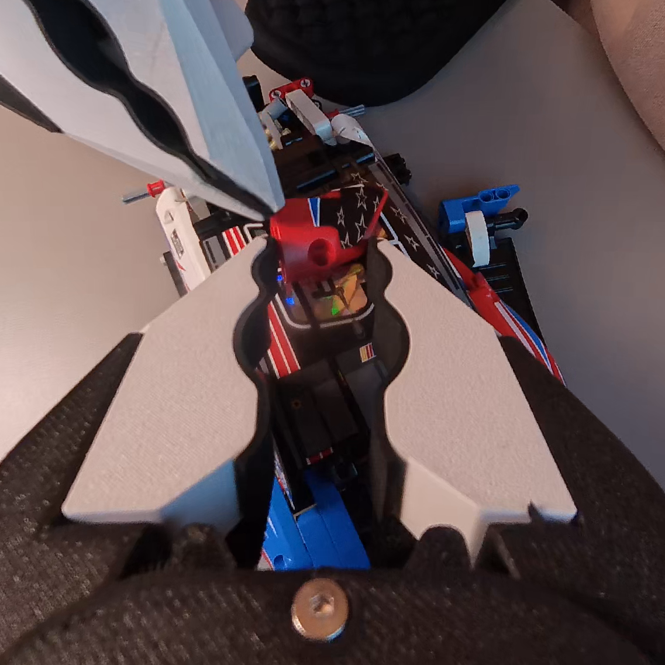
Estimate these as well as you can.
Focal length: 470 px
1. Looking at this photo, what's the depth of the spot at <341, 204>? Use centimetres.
14.3 centimetres
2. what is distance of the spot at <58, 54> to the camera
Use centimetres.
11.6 centimetres
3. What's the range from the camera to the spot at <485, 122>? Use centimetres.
25.2 centimetres
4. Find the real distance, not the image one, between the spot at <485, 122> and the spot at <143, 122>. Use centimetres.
19.8 centimetres
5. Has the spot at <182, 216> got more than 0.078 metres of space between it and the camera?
Yep
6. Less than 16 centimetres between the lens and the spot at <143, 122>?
Yep
